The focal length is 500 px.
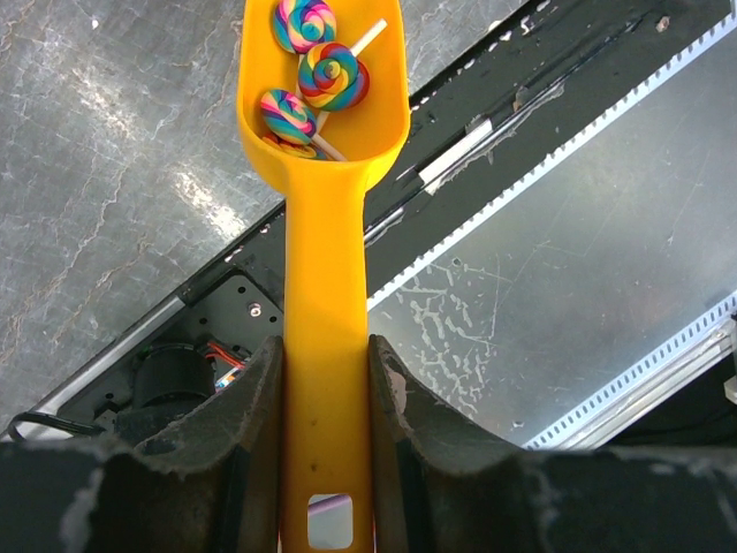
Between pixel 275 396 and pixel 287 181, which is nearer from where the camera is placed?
pixel 275 396

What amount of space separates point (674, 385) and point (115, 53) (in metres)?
0.772

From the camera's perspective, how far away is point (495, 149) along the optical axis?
0.413 meters

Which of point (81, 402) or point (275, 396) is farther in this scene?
point (81, 402)

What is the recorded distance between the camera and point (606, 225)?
0.506 metres

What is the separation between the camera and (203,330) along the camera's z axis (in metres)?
0.393

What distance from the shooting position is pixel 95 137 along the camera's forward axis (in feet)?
0.992

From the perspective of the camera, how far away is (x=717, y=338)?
2.281 feet

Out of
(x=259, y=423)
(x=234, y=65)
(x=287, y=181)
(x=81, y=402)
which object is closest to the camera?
(x=259, y=423)

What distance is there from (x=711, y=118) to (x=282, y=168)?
496mm

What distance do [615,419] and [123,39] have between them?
0.729 m

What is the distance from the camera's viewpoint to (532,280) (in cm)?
50.7

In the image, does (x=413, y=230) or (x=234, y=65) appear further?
(x=413, y=230)

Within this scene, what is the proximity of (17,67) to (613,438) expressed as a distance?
2.622ft

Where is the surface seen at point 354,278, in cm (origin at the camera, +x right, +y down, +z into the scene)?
(-0.4, 0.1, 13.4)

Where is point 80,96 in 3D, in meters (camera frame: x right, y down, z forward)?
(-0.175, -0.109, 0.289)

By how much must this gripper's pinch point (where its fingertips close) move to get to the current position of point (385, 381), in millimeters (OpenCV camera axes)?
(16, 2, -47)

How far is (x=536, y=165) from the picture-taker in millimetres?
435

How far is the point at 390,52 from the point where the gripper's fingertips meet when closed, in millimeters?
108

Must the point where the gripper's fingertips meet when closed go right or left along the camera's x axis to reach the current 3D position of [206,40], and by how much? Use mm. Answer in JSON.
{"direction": "left", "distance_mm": 88}

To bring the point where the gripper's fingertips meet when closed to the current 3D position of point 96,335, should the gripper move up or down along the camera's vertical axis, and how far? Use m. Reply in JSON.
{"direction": "down", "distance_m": 0.027}

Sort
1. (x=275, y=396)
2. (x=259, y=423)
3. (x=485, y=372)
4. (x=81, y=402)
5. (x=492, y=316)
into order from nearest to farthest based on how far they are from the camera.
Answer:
(x=259, y=423) < (x=275, y=396) < (x=81, y=402) < (x=492, y=316) < (x=485, y=372)

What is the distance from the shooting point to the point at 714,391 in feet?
2.555

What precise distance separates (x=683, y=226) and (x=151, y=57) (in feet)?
1.764

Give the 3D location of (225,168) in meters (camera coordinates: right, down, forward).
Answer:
(-0.101, -0.075, 0.343)

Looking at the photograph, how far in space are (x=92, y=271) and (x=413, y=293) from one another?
0.266m

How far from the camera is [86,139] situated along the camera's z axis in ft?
0.989
